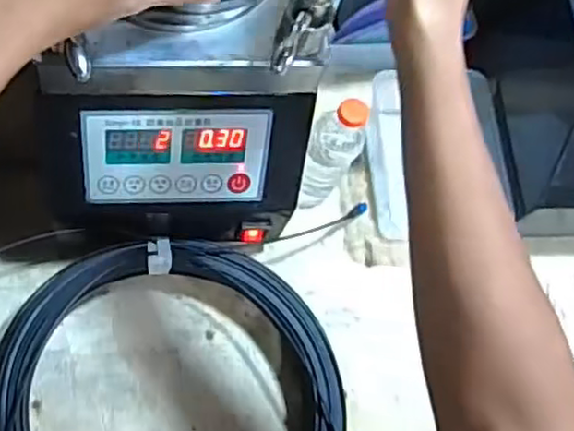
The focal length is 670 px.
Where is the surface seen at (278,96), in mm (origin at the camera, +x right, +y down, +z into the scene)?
(-11, -92, 539)

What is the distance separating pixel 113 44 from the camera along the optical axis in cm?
48.0

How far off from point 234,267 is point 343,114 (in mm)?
167

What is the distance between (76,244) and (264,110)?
22.8 cm

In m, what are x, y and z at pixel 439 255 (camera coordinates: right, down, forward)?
(0.082, 0.024, 0.401)

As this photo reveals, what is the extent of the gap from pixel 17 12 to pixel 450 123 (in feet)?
0.813

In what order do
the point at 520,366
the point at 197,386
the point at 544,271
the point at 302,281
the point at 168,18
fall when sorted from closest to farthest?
the point at 520,366 < the point at 168,18 < the point at 197,386 < the point at 302,281 < the point at 544,271

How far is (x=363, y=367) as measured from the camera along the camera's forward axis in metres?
0.671

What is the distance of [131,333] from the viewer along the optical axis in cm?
62.8

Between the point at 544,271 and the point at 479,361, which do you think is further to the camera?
the point at 544,271

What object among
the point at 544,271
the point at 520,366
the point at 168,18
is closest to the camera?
the point at 520,366

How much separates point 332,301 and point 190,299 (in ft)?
0.466

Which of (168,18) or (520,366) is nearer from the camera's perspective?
(520,366)

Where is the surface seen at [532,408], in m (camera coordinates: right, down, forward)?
(0.127, 0.104, 0.384)

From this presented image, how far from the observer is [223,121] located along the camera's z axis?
543 millimetres

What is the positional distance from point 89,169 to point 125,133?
44 millimetres

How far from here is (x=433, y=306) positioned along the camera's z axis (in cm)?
41.6

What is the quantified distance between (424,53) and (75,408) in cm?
43.0

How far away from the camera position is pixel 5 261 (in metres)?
0.617

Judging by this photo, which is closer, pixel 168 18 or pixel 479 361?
pixel 479 361

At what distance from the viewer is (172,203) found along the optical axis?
58.6cm

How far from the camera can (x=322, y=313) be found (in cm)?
67.9

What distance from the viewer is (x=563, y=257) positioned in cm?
76.5
